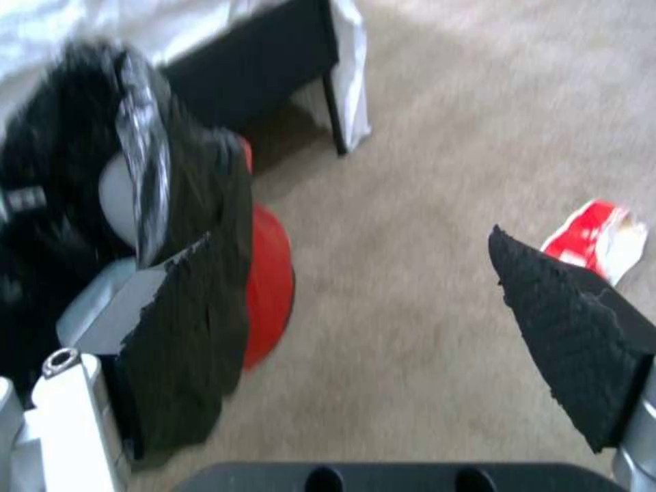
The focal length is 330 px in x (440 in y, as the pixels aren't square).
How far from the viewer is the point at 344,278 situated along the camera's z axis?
2.263ft

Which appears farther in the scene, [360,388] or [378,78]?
[378,78]

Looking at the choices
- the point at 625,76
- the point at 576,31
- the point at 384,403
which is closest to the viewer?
the point at 384,403

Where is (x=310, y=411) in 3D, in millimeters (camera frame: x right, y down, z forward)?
(-29, 205, 555)

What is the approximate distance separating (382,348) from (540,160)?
19.11 inches

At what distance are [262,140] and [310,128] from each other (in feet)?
0.561

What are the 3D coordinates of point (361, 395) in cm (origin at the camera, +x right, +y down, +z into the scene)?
(5.4, 18.2, 54.6)

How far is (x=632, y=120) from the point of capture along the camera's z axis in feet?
2.355

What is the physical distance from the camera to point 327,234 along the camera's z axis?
0.776 m

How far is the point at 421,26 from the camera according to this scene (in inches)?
51.08

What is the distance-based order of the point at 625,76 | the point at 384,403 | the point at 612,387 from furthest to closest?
1. the point at 625,76
2. the point at 384,403
3. the point at 612,387

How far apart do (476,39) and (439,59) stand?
0.141m

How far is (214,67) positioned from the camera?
715 millimetres

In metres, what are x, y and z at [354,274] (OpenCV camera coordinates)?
(0.055, 0.042, 0.687)

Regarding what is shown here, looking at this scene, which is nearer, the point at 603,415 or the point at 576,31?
the point at 603,415

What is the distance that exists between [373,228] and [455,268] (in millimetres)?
192

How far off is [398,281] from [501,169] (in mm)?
325

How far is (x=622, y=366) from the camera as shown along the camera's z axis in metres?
0.071

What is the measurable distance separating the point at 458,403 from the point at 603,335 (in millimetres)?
470

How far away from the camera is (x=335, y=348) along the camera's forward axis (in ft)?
1.987

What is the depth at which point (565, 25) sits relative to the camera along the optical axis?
1014 mm

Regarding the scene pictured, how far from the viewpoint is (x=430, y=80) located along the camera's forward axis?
1.044 m

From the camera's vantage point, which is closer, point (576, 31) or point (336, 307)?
point (336, 307)
